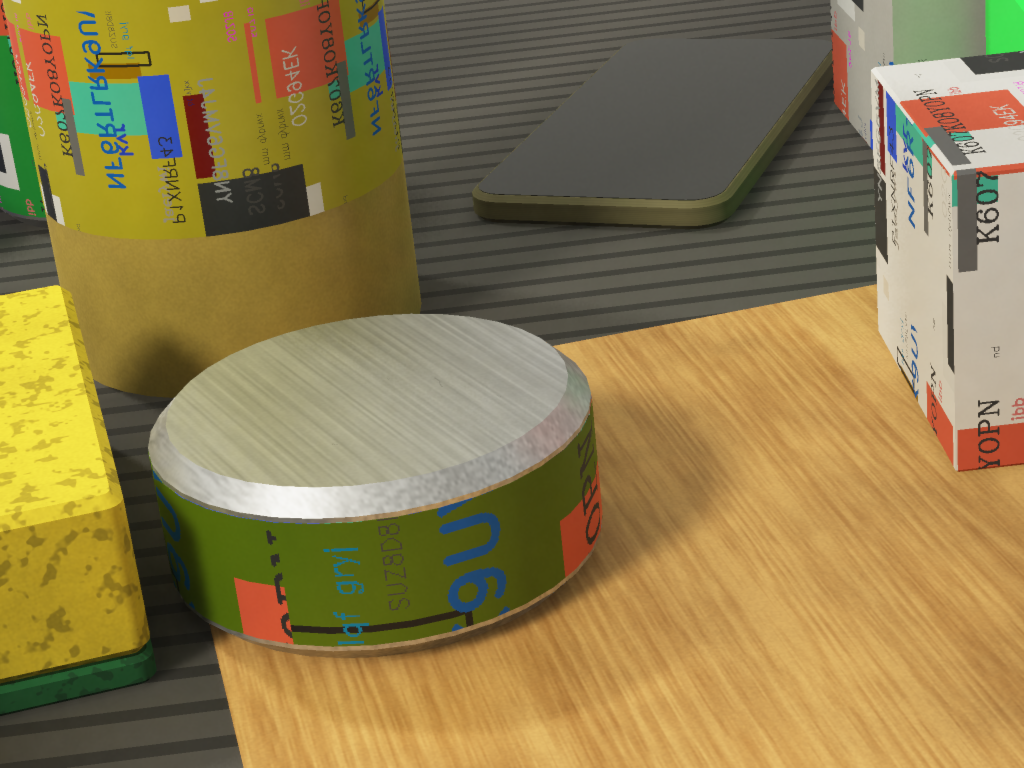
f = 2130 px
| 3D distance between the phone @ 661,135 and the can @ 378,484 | 270 mm |
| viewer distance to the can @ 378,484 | 372 mm |
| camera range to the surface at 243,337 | 494 mm |
